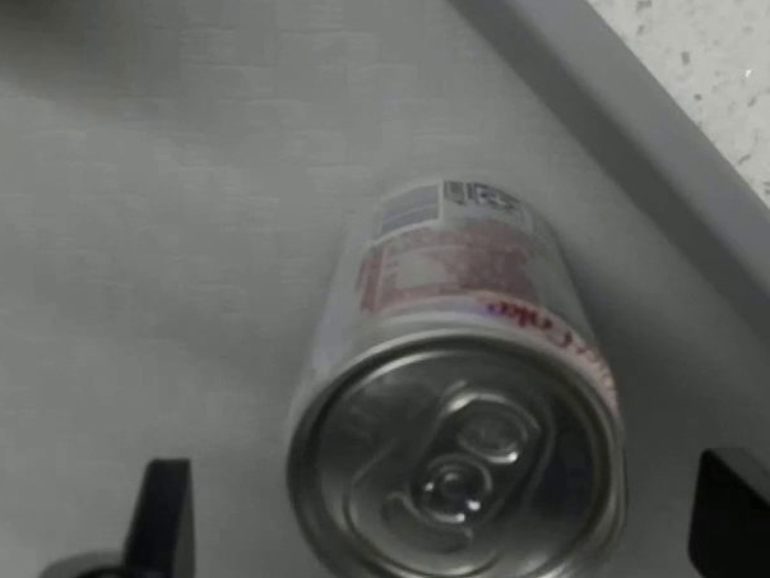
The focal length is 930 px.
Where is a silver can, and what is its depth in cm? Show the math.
Position in the image: (455, 424)
Endpoints: (294, 406), (614, 389)
Size in the image = √((614 - 294)² + (406 - 389)²) = 320 px
True size ≈ 4.7 cm
Distance from the camera = focal length × true size / size in the image = 930 × 4.7 / 320 = 13.7 cm
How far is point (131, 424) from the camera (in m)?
0.262
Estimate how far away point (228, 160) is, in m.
0.226
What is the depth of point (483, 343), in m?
0.134
